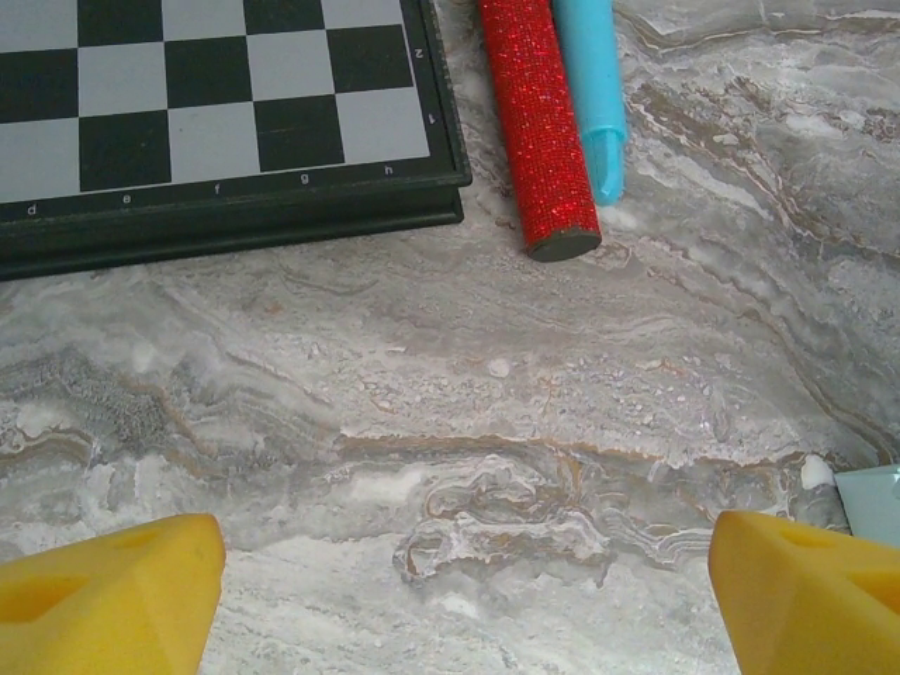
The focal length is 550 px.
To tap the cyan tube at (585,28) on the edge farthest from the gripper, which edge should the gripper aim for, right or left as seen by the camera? Right
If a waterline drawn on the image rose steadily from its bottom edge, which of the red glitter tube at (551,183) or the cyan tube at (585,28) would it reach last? The cyan tube
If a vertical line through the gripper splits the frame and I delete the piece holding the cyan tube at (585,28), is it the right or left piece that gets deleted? Right
